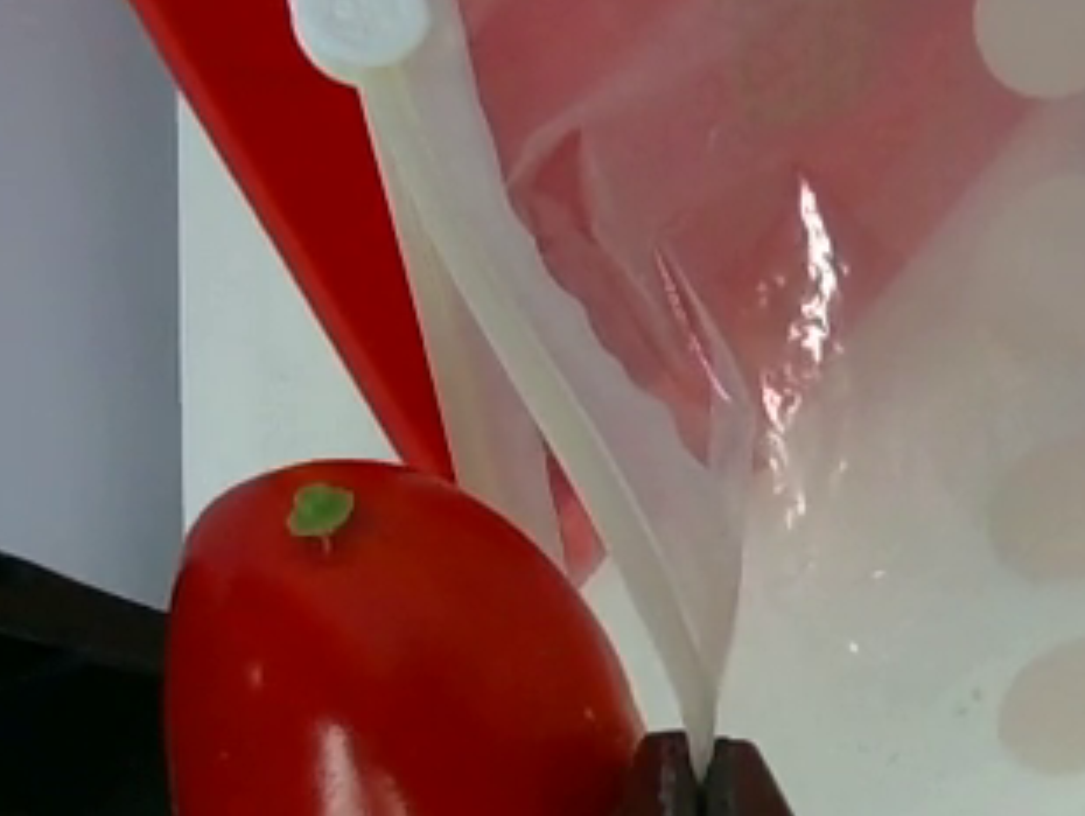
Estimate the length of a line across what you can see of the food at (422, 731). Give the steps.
Real span ~ 5.0 cm
Edge pixels: (169, 731), (638, 731)
Span in pixels = 638 - 169 = 469 px
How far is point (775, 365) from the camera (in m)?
0.37
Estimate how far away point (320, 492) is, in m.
0.14
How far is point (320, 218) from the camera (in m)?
0.43
